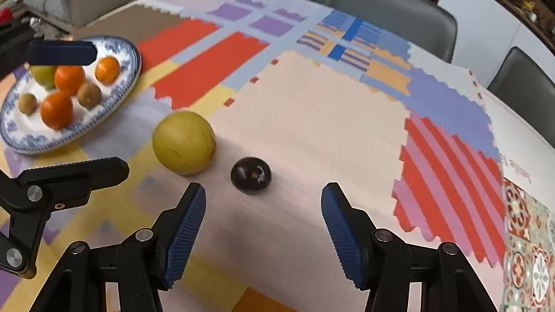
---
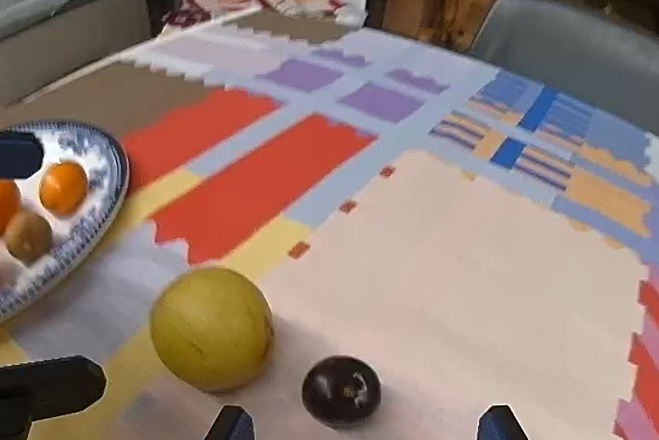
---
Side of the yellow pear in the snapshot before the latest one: left.
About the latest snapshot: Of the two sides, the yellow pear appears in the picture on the left.
